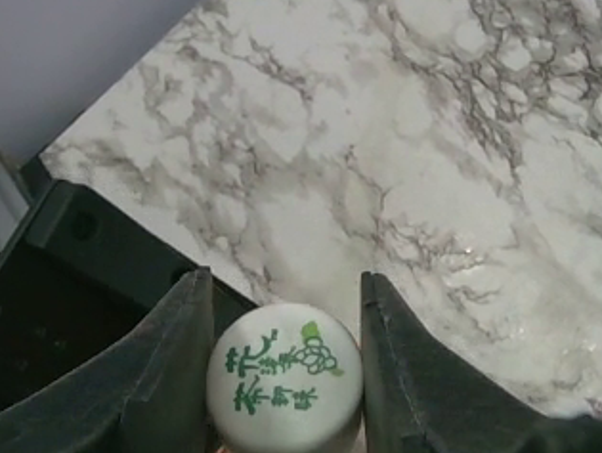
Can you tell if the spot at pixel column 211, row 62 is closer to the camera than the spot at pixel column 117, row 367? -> no
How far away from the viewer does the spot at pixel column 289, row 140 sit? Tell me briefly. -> The spot at pixel column 289, row 140 sits about 0.634 meters away.
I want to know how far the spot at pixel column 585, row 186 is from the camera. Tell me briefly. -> About 0.518 meters from the camera.
